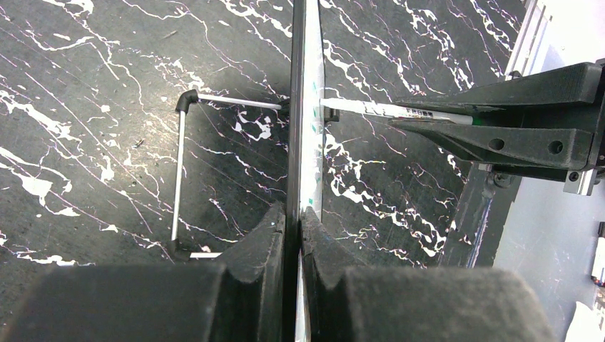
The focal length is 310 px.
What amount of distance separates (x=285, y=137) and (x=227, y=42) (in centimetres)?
11.5

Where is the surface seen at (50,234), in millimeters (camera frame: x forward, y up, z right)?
(241, -48, -195)

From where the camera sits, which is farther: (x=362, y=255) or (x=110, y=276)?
(x=362, y=255)

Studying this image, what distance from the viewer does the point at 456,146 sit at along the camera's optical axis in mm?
250

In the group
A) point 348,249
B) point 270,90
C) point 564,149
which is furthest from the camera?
point 348,249

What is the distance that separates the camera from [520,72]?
574 millimetres

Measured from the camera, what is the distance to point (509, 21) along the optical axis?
1.851ft

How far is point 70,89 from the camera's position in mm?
252

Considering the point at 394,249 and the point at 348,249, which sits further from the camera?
the point at 394,249

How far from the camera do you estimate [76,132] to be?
25.2 centimetres

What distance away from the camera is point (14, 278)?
0.230 metres

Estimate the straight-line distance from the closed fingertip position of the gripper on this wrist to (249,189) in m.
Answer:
0.176

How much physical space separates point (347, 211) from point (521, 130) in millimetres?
211

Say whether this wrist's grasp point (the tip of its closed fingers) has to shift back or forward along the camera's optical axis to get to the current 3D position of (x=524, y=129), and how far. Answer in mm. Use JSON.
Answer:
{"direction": "forward", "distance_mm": 43}

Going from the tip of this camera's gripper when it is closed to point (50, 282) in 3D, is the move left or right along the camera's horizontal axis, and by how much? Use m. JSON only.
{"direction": "left", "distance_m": 0.024}

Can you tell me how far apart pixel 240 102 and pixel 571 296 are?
0.768m

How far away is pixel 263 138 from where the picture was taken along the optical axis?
1.079 ft

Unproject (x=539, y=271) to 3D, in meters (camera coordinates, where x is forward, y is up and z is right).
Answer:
(0.574, -0.184, 0.457)

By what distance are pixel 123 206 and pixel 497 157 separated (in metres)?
0.303

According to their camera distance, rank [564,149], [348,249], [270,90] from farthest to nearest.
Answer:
[348,249] > [270,90] > [564,149]

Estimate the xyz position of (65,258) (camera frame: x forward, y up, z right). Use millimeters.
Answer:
(245, -68, -186)

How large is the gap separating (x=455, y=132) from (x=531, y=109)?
47 mm

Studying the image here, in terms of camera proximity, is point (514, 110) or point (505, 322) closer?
point (505, 322)

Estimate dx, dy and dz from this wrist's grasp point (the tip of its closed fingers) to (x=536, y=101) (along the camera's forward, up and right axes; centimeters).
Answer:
(4.0, 6.3, 15.2)

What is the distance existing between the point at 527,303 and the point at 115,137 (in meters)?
0.300

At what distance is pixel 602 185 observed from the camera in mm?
723

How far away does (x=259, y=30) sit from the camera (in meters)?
0.332
